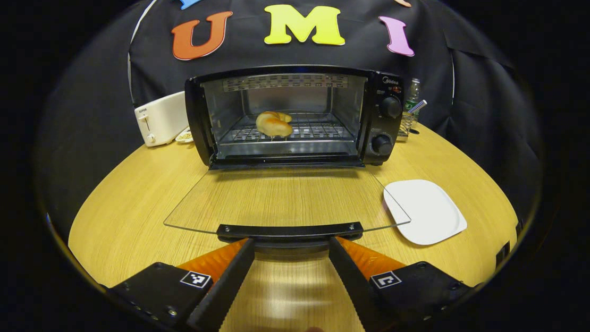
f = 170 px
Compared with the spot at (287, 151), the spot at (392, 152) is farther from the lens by 0.052 meters.
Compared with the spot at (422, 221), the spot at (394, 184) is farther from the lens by 0.070 meters.
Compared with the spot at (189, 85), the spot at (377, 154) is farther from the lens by 0.073 meters.
